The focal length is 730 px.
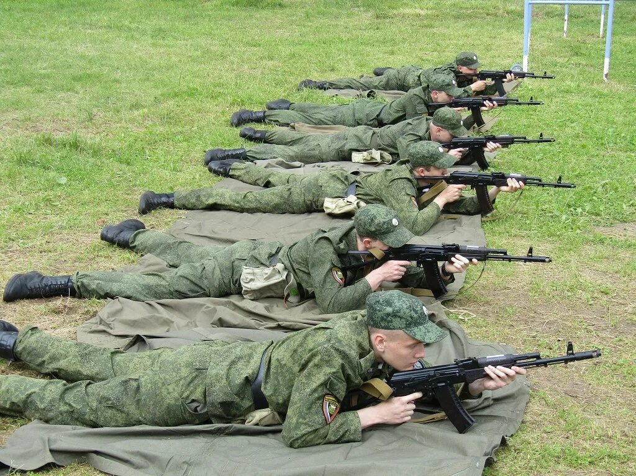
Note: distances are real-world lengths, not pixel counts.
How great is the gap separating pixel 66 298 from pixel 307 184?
2.98m

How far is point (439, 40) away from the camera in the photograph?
63.6ft

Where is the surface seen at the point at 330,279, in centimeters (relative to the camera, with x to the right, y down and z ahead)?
(10, 34, 595)

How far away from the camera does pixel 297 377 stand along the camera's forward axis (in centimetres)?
442

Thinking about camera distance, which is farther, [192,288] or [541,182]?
[541,182]

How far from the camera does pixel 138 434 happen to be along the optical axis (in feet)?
15.2

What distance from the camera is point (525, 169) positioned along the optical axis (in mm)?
9758

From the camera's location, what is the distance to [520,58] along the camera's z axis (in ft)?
55.2

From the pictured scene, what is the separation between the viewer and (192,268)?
656cm

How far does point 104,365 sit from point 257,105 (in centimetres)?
867

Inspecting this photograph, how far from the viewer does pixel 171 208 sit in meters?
8.78

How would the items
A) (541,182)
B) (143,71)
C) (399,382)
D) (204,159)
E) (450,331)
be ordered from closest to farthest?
(399,382)
(450,331)
(541,182)
(204,159)
(143,71)

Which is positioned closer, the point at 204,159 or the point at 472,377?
the point at 472,377

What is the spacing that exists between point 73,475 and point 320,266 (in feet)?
8.04

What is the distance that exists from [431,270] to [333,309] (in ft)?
3.03

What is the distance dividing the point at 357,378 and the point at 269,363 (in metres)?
0.59

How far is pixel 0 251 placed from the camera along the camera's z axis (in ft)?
25.4

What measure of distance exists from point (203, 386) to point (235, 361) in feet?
0.84

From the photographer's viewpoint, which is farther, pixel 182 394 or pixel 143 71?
pixel 143 71

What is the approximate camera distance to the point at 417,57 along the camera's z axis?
17.5m

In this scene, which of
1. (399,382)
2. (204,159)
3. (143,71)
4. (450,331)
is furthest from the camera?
(143,71)

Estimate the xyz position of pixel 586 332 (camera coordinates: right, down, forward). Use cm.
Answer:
(221, 78, 601)

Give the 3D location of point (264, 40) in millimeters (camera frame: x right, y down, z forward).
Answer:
(-1380, -5149, 18969)
